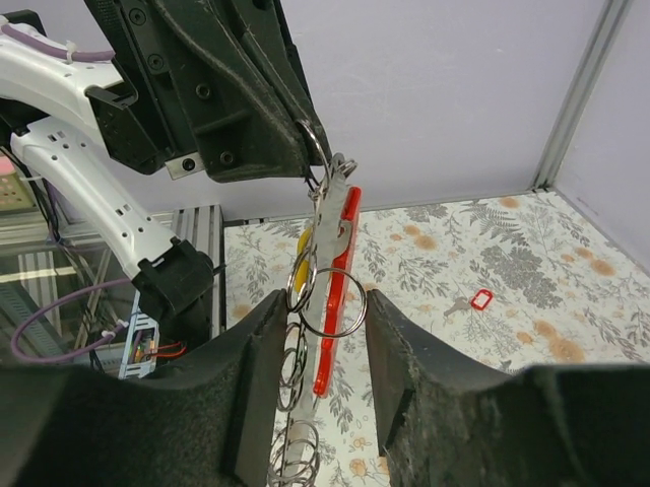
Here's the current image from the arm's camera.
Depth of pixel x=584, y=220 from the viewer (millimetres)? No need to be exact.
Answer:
780
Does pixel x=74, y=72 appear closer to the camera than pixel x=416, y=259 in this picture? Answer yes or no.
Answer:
Yes
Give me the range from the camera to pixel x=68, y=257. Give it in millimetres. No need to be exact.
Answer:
699
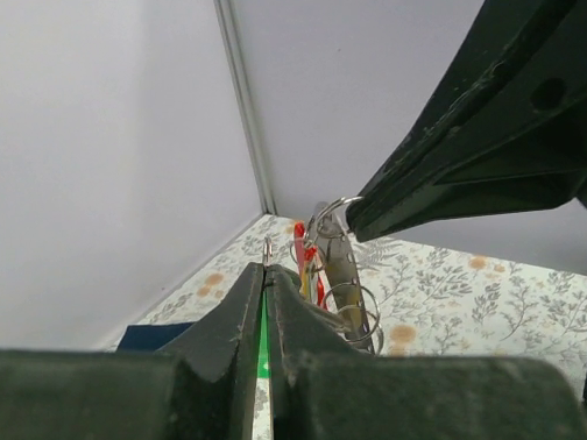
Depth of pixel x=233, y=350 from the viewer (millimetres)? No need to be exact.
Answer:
78
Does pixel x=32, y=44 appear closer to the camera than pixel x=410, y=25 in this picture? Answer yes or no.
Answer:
Yes
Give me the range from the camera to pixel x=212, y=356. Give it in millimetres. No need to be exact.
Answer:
76
